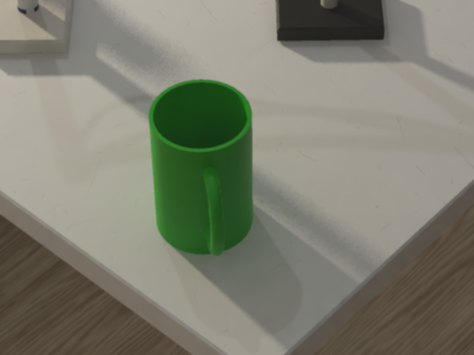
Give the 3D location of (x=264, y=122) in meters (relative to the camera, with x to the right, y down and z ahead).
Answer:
(0.022, -0.044, 1.245)

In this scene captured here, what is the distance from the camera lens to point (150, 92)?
1270mm

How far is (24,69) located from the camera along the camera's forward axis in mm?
1290

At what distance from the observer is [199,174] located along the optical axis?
1089 millimetres

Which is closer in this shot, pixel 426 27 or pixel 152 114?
pixel 152 114

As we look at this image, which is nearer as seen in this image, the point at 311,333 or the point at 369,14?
the point at 311,333

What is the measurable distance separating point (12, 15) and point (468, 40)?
38.2 centimetres

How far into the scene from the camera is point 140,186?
3.935 feet

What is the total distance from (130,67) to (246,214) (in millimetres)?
209

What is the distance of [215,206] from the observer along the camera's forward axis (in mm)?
1070

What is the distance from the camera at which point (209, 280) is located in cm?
113.5

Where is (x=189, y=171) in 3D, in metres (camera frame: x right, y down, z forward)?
(-0.033, -0.004, 1.088)

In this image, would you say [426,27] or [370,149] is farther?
[426,27]

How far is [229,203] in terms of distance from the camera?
1119 mm

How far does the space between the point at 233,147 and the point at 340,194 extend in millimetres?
141

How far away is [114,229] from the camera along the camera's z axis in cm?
116.9

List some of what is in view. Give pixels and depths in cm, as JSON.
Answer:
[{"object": "mug", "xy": [202, 174], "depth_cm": 108.9}]

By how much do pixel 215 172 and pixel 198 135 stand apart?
0.086 meters
